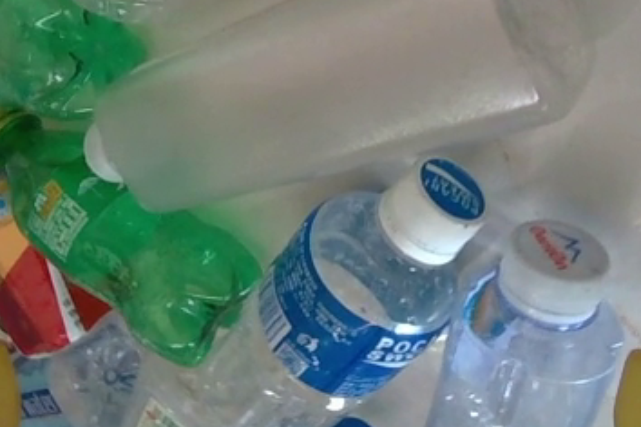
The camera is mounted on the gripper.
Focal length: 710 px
<question>Does the ray from the fingers go within 0.031 m of the frosted bottle at (x=330, y=84)? Answer yes or no.</question>
<answer>yes</answer>
<question>the move, not forward, that aims the claw at the white-capped bottle at (x=529, y=400)? [m] Roughly is fine. Use signs: + is left and up.</question>
<answer>(-0.07, -0.11)</answer>
<question>how far do I still have to push forward to be even with the frosted bottle at (x=330, y=84)
[m] Roughly is fine.</question>
<answer>0.13</answer>
<question>How far must the jaws travel forward to reach the level of the white-capped bottle at (x=529, y=400)? [m] Roughly is fine.</question>
<answer>0.09</answer>
<question>How far does the arm still need to advance before the fingertips are even with the blue-label bottle at (x=348, y=310)? [m] Roughly is fine.</question>
<answer>0.11</answer>
<question>Align with the blue-label bottle at (x=348, y=310): left or right?</question>
<answer>right</answer>
